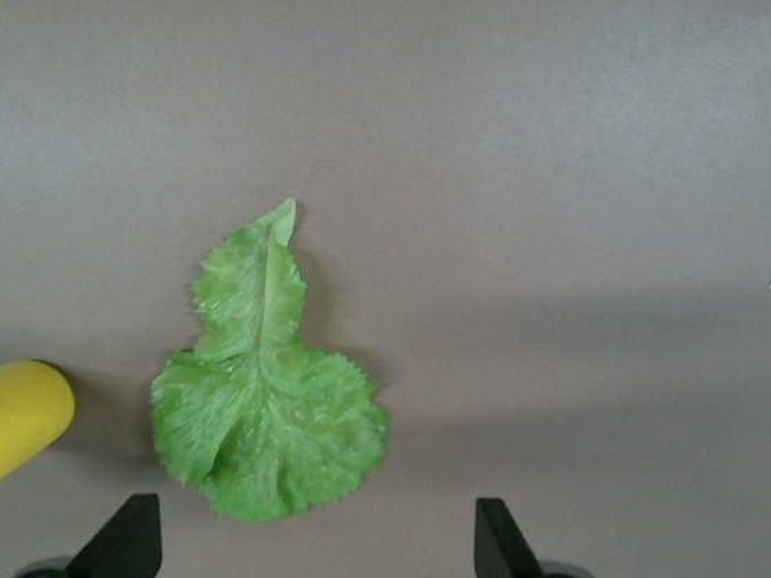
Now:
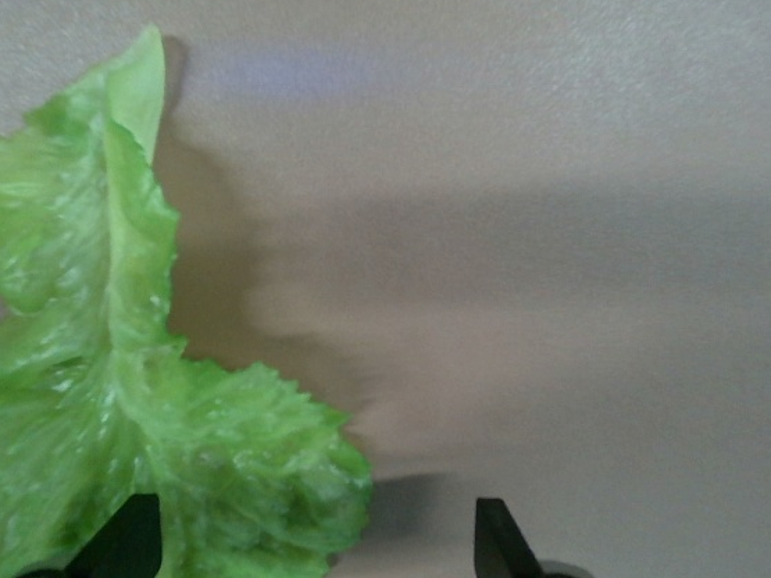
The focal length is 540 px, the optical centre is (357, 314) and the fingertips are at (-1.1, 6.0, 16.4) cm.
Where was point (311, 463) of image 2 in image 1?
[355, 416]
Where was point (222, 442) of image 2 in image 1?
[310, 399]
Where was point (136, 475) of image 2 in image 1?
[263, 418]
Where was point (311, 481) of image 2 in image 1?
[355, 426]
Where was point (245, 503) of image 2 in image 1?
[319, 436]
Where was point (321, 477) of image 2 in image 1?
[360, 424]
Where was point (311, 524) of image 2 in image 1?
[354, 451]
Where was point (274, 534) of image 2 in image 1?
[333, 456]
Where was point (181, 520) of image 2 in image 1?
[282, 446]
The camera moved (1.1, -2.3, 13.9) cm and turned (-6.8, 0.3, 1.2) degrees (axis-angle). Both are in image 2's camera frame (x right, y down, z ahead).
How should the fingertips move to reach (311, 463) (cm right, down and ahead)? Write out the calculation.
Same point in image 1: (355, 416)
Lens distortion: small
Corrected for the turn = (355, 416) rotated by (6.8, -0.3, -1.2) degrees = (354, 351)
Shift in y = 351 - 463 = -112 px
Pixels from centre = 351 - 314 = 37 px
Depth = (focal length × move down - pixels from centre × move ahead) / shift = (540 × (-2.3) - 37 × 13.9) / (-112) = (-1242 - 514.3) / (-112) = -1756.3 / (-112) = 15.7 cm
Right of the camera = (x - centre x) × depth / focal length = (311 - 357) × 15.7 / 540 = -1.3 cm
Down from the camera = (y - centre y) × depth / focal length = (463 - 314) × 15.7 / 540 = 4.3 cm
Offset = (right, down, depth) - fingertips = (-1.3, 4.3, 15.7) - (-1.1, 6.0, 16.4) = (-0.2, -1.7, -0.7) cm
Would the fingertips close on that exact spot? maybe
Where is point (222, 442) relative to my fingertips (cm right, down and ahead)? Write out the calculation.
Same point in image 1: (310, 399)
Lens distortion: small
Corrected for the turn = (310, 399) rotated by (6.8, -0.3, -1.2) degrees = (309, 335)
Shift in y = 335 - 442 = -107 px
Pixels from centre = 335 - 314 = 21 px
Depth = (focal length × move down - pixels from centre × move ahead) / shift = (540 × (-2.3) - 21 × 13.9) / (-107) = (-1242 - 291.9) / (-107) = -1533.9 / (-107) = 14.3 cm
Right of the camera = (x - centre x) × depth / focal length = (222 - 357) × 14.3 / 540 = -3.6 cm
Down from the camera = (y - centre y) × depth / focal length = (442 - 314) × 14.3 / 540 = 3.4 cm
Offset = (right, down, depth) - fingertips = (-3.6, 3.4, 14.3) - (-1.1, 6.0, 16.4) = (-2.5, -2.6, -2.1) cm
Would the fingertips close on that exact spot? no
